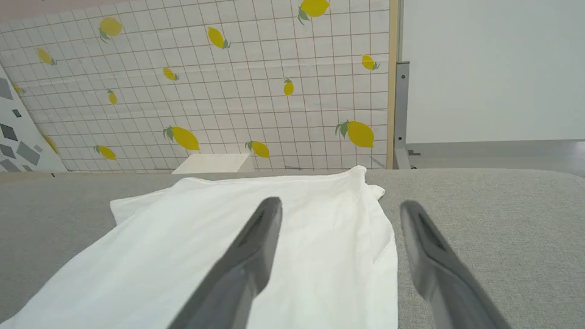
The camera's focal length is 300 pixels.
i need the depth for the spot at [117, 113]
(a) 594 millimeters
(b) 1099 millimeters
(b) 1099 millimeters
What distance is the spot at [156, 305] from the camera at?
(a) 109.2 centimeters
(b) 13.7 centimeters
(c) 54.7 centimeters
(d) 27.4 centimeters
(d) 27.4 centimeters
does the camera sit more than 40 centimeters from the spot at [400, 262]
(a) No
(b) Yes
(a) No
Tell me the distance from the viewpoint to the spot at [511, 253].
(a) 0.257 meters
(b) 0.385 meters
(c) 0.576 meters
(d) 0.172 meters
(a) 0.257 meters
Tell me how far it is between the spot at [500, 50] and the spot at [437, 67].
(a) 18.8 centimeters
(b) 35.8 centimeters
(a) 18.8 centimeters
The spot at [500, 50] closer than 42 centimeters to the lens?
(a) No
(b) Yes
(a) No
